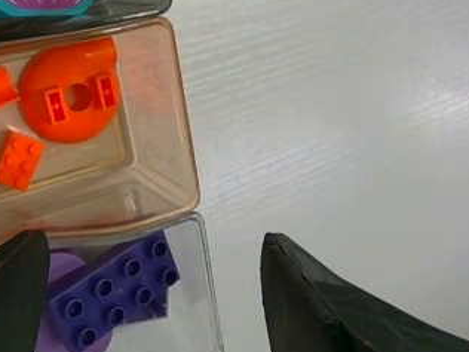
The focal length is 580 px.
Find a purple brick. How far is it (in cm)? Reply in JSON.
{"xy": [122, 287], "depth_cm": 26.3}
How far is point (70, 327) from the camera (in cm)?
25.3
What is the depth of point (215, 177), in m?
0.319
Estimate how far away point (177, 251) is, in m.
0.290
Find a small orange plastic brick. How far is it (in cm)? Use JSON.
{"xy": [20, 158], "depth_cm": 26.0}
